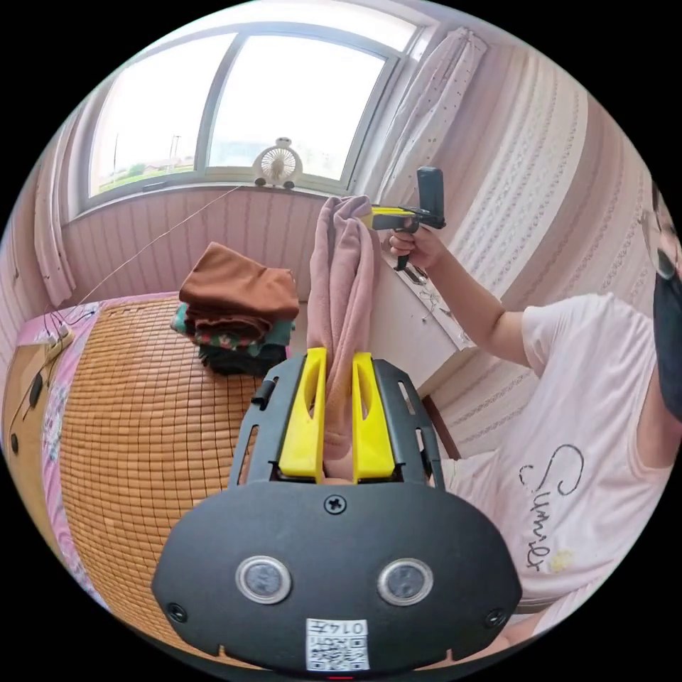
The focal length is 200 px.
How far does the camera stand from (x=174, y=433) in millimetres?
359

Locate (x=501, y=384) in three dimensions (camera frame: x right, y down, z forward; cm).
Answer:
(76.6, 18.0, 78.1)

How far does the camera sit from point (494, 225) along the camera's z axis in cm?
66.0

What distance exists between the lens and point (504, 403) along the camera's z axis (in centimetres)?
76.7

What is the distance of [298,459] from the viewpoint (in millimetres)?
62

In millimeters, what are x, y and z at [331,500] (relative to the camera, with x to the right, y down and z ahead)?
(-4, 43, 47)

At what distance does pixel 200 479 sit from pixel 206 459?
0.051 metres

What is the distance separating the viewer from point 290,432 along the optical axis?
2.80 inches

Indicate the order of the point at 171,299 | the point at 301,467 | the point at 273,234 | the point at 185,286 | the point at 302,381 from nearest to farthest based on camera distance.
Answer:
1. the point at 301,467
2. the point at 302,381
3. the point at 185,286
4. the point at 171,299
5. the point at 273,234

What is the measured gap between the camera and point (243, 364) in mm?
467

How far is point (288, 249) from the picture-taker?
1202 mm

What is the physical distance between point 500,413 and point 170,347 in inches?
54.49

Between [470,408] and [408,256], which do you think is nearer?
[408,256]

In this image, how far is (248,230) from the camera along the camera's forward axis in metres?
1.000

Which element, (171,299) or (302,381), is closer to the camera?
(302,381)

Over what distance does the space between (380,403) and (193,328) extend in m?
0.437

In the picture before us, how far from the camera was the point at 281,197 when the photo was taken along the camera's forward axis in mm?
923

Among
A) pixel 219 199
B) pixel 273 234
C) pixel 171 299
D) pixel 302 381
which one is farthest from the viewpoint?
pixel 273 234

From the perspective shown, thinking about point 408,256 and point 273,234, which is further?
point 273,234

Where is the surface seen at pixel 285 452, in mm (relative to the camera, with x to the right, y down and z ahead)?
(-21, 37, 64)

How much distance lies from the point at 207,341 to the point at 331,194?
1196 millimetres

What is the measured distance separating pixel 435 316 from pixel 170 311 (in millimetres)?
1133

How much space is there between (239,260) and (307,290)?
1.135 m
